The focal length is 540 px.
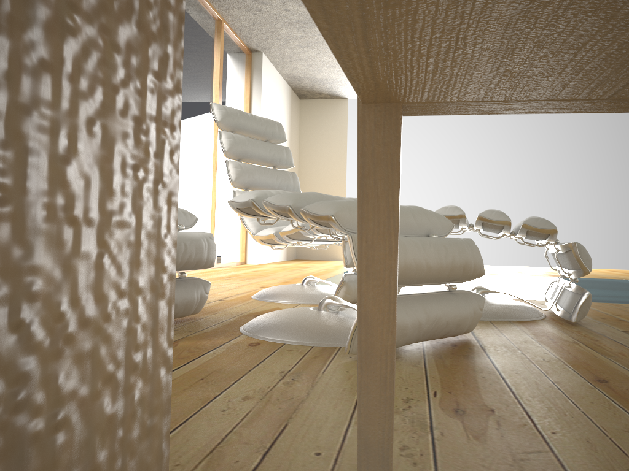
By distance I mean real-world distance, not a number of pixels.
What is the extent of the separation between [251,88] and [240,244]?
1.81 metres

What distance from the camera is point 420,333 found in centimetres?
139

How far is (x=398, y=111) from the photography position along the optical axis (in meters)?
0.42

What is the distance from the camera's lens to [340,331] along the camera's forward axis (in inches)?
59.0

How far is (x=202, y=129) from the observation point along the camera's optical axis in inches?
194

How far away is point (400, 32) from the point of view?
0.92 feet

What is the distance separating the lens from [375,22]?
0.88ft

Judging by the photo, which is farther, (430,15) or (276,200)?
(276,200)

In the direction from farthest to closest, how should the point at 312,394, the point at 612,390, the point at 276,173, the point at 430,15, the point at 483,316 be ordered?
the point at 276,173, the point at 483,316, the point at 612,390, the point at 312,394, the point at 430,15

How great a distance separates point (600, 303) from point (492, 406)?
2137 mm

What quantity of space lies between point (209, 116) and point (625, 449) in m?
4.73

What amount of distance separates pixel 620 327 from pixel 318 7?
6.79 ft

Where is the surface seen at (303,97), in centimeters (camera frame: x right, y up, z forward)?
(-16, 184, 820)

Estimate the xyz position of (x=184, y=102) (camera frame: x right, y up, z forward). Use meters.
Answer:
(-1.08, 0.98, 4.54)

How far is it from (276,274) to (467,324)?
3045 mm

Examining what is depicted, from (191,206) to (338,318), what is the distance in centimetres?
335

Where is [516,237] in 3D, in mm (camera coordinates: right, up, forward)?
(789, -72, 2123)

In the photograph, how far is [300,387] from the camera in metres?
1.04

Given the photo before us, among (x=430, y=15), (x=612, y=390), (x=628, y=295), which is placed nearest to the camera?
(x=430, y=15)

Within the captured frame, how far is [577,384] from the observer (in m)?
1.11

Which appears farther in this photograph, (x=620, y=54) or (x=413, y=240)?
(x=413, y=240)

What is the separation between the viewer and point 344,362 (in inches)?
49.9

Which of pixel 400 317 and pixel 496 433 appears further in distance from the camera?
pixel 400 317
